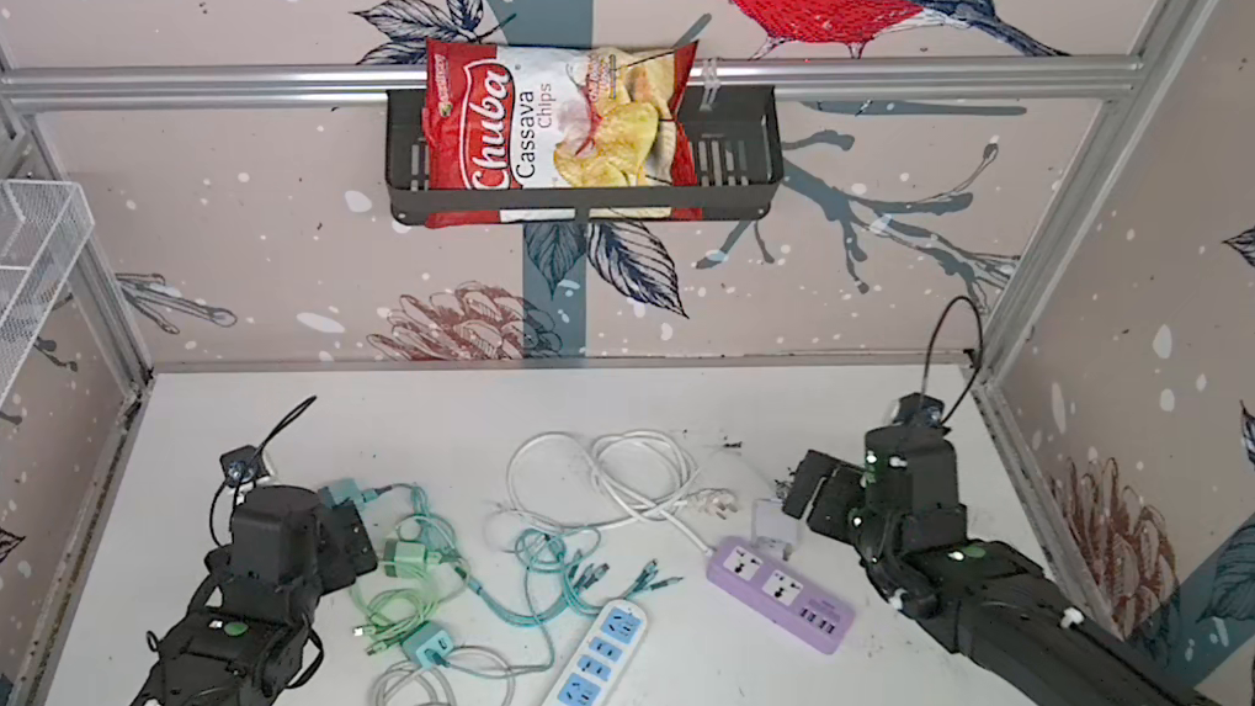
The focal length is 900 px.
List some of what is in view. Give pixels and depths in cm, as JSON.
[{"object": "white power strip cord", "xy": [626, 476], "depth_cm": 111.1}]
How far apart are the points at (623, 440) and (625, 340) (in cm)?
19.6
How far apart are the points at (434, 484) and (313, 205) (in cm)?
37.8
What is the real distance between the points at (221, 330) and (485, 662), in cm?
62.2
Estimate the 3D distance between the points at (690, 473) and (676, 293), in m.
0.273
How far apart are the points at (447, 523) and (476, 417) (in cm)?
27.6
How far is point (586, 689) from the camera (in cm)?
90.4
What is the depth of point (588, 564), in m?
1.032
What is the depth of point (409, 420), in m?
1.303
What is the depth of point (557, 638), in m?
0.973
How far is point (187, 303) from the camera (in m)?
1.220
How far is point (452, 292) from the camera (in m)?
1.222
